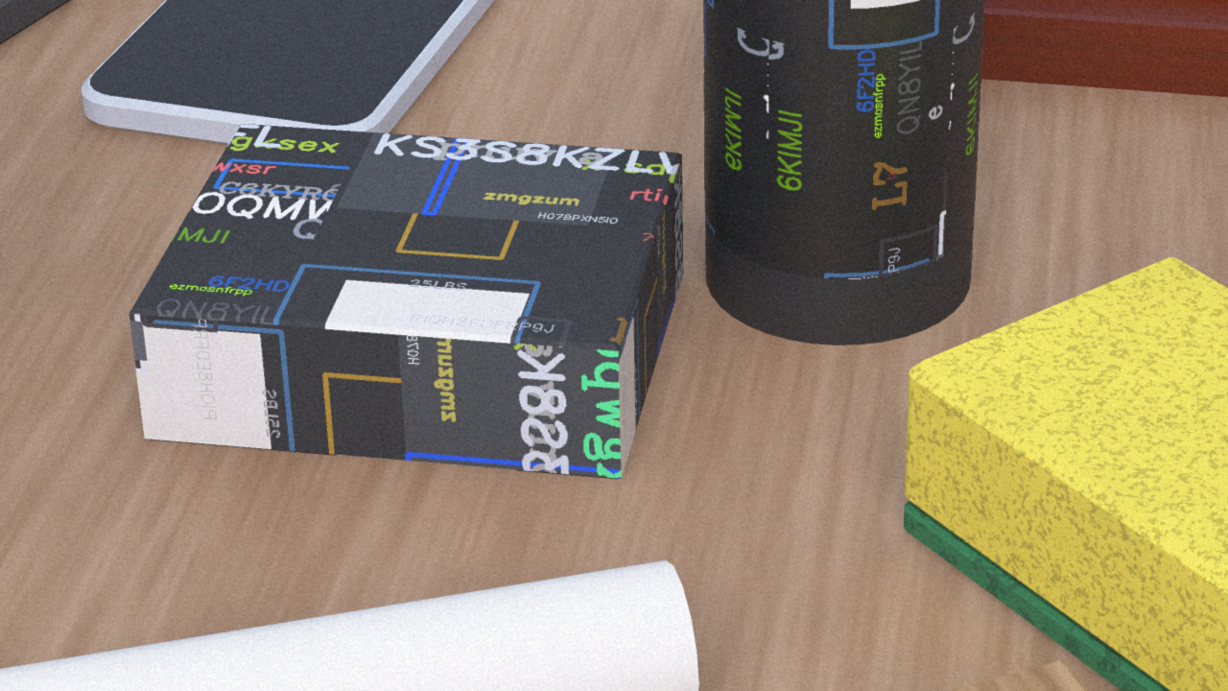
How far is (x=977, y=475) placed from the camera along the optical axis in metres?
0.511

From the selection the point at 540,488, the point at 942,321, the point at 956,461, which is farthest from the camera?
the point at 942,321

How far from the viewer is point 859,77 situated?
557 millimetres

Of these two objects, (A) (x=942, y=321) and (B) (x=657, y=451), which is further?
(A) (x=942, y=321)

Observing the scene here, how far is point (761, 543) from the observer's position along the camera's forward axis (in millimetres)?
534

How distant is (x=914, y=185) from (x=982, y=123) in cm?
9.5

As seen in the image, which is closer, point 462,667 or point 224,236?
point 462,667

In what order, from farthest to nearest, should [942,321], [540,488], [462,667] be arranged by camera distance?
1. [942,321]
2. [540,488]
3. [462,667]

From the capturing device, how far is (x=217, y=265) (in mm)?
562

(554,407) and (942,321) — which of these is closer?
(554,407)

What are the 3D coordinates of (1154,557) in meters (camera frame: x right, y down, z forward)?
(0.085, 0.033, 0.477)

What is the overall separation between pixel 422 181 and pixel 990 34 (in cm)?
15.2

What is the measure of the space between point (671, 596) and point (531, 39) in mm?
248

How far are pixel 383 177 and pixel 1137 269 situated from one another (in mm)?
151

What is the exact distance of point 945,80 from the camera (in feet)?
1.853

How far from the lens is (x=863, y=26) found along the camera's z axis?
551mm

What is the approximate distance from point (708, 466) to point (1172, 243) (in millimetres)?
123

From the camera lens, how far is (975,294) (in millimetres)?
603

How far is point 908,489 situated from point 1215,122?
17.0cm

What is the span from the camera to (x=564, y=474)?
0.553 metres

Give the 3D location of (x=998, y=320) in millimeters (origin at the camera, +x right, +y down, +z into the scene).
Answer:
(75, -5, 595)

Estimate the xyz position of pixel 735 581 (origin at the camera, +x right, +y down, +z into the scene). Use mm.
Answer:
(21, 41, 525)

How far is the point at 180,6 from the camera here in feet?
2.300
